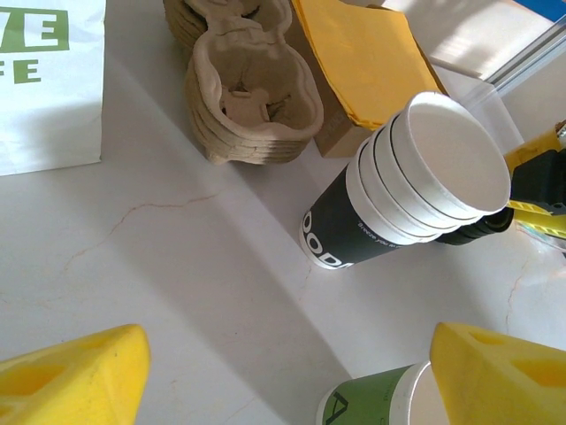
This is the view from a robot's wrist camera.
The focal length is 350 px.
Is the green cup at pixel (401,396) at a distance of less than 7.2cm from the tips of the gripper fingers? no
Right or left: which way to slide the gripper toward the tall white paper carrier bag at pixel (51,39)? For the tall white paper carrier bag at pixel (51,39), it's left.
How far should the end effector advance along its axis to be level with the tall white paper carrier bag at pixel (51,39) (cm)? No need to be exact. 11cm.
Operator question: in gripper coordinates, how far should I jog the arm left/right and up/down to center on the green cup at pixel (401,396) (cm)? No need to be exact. The alignment correction needed for the green cup at pixel (401,396) in the gripper's own frame is 6cm to the right and 10cm down.
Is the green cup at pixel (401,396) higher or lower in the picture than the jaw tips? In the picture, the green cup at pixel (401,396) appears lower than the jaw tips.
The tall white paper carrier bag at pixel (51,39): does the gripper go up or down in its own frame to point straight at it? To aim directly at the tall white paper carrier bag at pixel (51,39), the end effector must shift, in its own frame, up.
